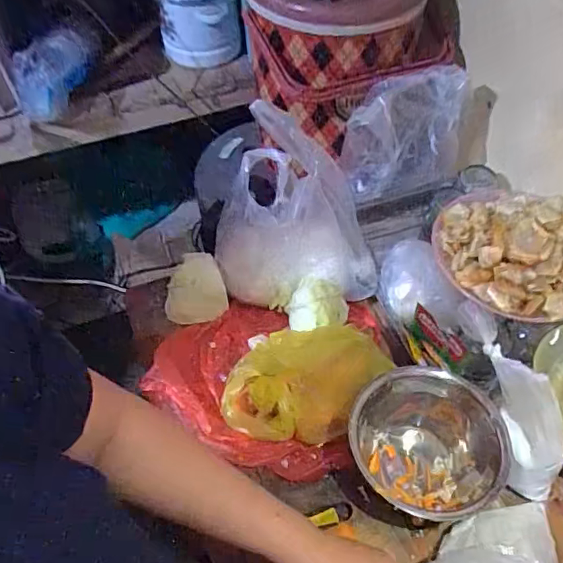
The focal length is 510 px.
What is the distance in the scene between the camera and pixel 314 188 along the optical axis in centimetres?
62.9

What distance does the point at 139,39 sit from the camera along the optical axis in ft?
4.341

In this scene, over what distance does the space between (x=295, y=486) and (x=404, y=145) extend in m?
0.546

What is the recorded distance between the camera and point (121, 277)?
1.485 meters

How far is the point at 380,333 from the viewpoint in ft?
2.307

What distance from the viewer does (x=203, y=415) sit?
2.024 feet

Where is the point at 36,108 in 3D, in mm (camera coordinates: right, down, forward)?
(-536, -372, 1206)

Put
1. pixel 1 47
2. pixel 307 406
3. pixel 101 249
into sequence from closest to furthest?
1. pixel 307 406
2. pixel 1 47
3. pixel 101 249

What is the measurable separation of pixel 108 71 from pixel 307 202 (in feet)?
2.536

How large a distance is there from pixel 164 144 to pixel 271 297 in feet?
2.328

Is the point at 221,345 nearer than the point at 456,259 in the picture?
No

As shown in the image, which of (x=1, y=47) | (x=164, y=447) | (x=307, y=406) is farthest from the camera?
(x=1, y=47)

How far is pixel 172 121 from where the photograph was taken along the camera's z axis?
47.58 inches

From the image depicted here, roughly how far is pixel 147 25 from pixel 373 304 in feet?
2.994

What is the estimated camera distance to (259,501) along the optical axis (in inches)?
16.25

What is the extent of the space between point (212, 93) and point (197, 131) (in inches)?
3.49

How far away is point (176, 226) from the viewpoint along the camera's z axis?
149.9 centimetres

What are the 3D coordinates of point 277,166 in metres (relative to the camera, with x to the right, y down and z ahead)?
(-0.002, -0.123, 0.574)

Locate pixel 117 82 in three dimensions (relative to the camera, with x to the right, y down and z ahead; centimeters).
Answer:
(-35.0, -42.4, 118.3)

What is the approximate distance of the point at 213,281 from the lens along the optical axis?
0.728 m

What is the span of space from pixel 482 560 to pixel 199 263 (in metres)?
0.504

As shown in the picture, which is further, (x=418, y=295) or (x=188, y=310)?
(x=188, y=310)

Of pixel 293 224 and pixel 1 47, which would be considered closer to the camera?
pixel 293 224
